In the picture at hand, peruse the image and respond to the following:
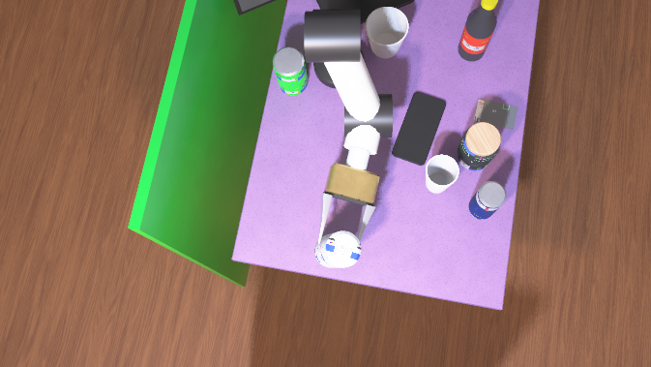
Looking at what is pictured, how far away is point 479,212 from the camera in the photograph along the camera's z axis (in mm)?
1405

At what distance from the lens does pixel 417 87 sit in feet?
5.039

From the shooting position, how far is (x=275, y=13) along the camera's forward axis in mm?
1957

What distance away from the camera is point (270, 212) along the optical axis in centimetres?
148.7

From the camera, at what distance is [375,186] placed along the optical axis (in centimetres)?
133.6

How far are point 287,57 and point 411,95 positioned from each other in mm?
293

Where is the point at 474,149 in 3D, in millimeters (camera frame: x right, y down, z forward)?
(293, -67, 1371)

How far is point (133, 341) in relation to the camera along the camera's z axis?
220.3cm

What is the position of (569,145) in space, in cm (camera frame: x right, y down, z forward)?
(79.5, -12.3, 228.2)

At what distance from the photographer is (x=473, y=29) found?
140.8cm

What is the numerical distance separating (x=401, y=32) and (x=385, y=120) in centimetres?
28.5

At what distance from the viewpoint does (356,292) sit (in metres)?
2.206

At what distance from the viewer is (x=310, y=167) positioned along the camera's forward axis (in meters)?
1.506

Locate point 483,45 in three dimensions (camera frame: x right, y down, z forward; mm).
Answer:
(332, -291, 1463)
